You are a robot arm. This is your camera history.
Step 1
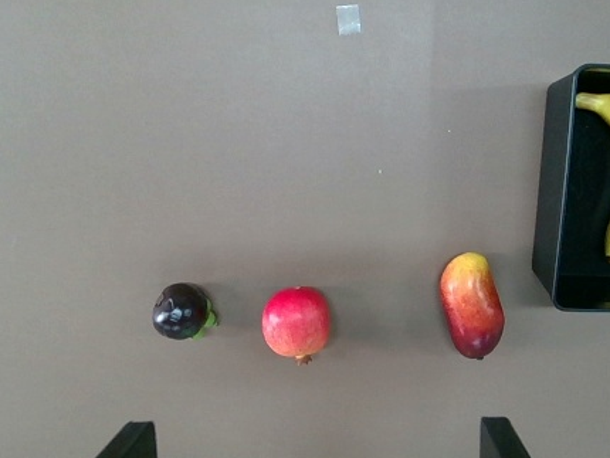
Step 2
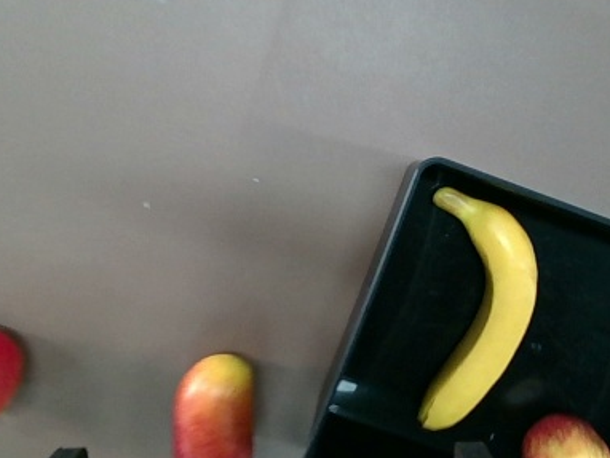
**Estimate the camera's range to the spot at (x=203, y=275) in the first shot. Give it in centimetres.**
Its depth is about 66.3 centimetres.

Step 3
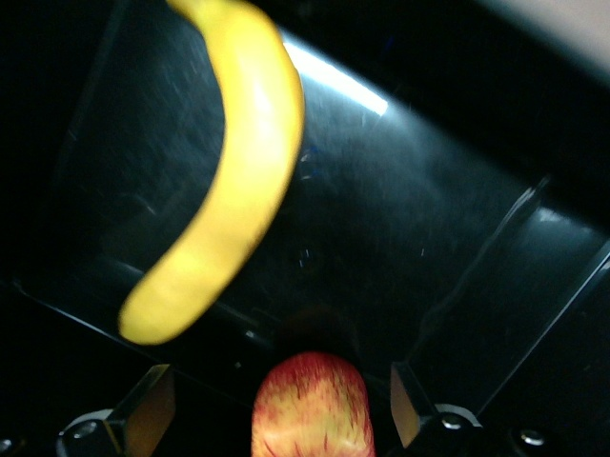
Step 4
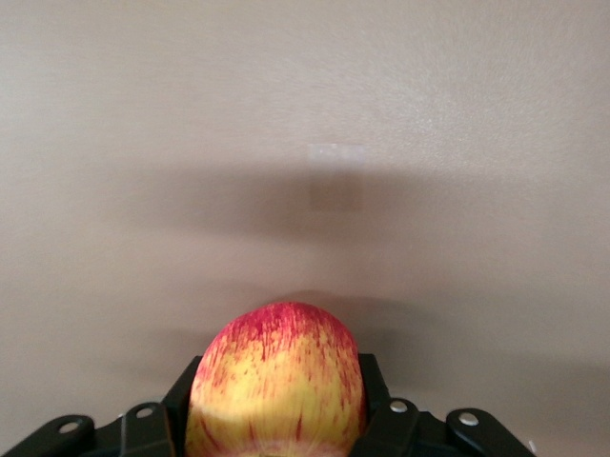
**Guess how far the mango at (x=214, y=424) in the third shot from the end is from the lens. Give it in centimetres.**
Looks like 47.0 centimetres.

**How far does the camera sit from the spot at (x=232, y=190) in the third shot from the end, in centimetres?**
Approximately 48.2 centimetres.

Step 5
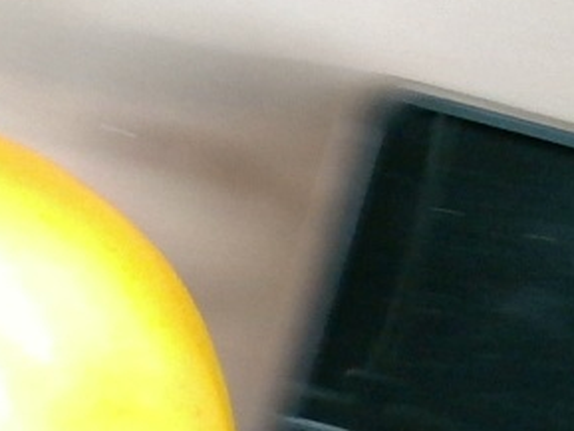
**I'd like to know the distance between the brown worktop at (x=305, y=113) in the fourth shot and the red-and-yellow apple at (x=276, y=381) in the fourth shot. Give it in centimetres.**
Best guess: 10.6 centimetres.

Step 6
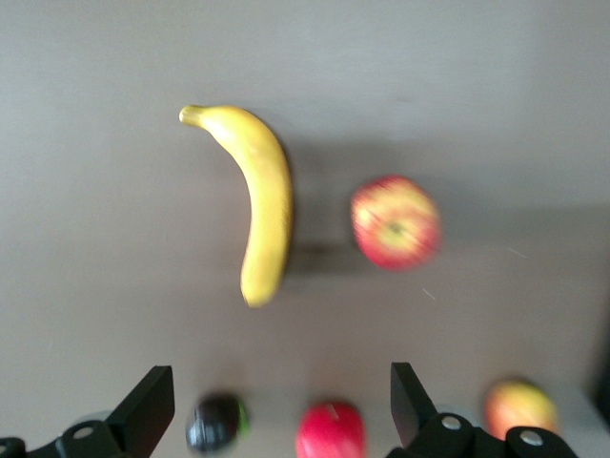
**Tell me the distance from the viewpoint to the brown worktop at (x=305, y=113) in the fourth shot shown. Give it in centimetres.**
15.6 centimetres from the camera.

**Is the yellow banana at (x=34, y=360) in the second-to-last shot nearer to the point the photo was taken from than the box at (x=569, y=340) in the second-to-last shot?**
yes

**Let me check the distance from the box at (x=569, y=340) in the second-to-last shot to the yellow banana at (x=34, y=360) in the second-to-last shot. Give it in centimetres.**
Just about 30.1 centimetres.

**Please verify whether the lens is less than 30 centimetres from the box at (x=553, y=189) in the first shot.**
no

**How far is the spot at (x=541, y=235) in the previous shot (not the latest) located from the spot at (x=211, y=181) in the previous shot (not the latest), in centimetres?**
About 14.4 centimetres, straight-line.

